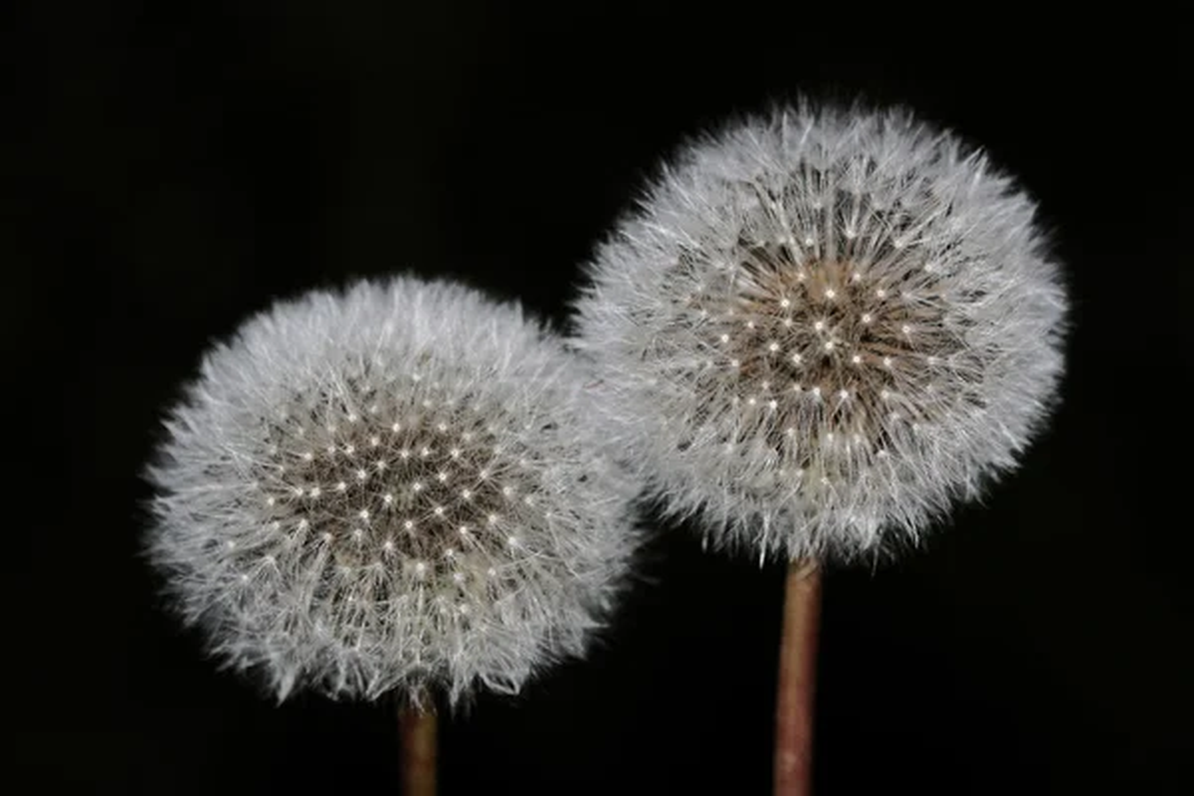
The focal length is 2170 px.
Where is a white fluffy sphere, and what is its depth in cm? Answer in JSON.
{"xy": [389, 494], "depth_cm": 19.8}
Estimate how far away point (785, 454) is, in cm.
19.7
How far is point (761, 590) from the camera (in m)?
0.265
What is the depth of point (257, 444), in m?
0.203
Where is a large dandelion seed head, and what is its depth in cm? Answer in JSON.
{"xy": [824, 331], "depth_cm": 19.6}
